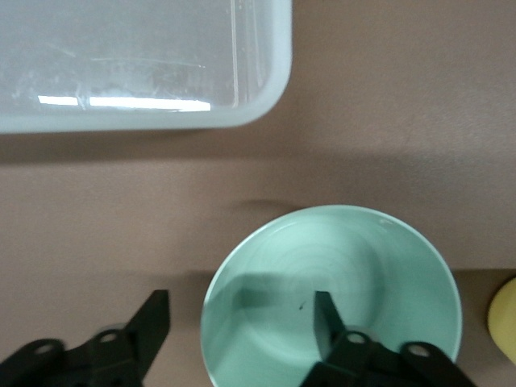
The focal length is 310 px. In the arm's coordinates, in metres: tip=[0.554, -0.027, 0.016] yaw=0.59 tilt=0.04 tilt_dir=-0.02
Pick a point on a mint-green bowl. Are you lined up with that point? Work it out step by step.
Mint-green bowl: at (391, 285)
Spot straight below the gripper: (242, 300)
Error right in the image: about 0.086 m
Error up in the image: about 0.008 m
Image right, in the arm's axes = (cos(yaw), sin(yaw)) = (cos(0.59), sin(0.59)) = (0.831, 0.556)
Image up, in the arm's axes = (-sin(yaw), cos(yaw)) = (-0.556, 0.831)
Move = error right * image right + error up * image up = 0.086 * (0.831, 0.556) + 0.008 * (-0.556, 0.831) = (0.067, 0.054) m
Target = tip + move = (0.554, -0.027) + (0.067, 0.054) = (0.621, 0.027) m
Distance to move = sqrt(0.067^2 + 0.054^2) = 0.086 m
Lined up (within 0.02 m)? 0.086 >= 0.02, so no
